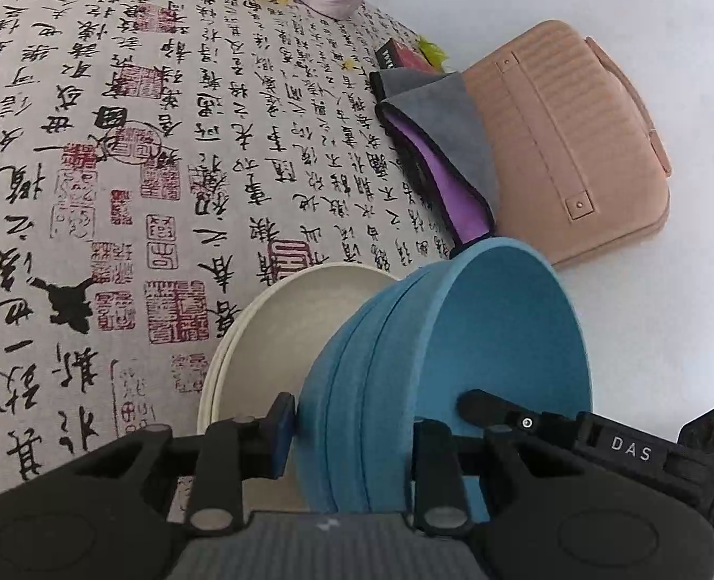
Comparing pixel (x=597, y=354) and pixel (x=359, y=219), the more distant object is pixel (x=597, y=354).
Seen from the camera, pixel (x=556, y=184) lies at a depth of 16.0 inches.
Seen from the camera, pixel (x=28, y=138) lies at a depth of 6.1 inches.
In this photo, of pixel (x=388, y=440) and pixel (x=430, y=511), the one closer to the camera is pixel (x=430, y=511).
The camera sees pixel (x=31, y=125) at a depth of 6.3 inches.
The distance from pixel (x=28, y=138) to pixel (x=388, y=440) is 9.3 inches.
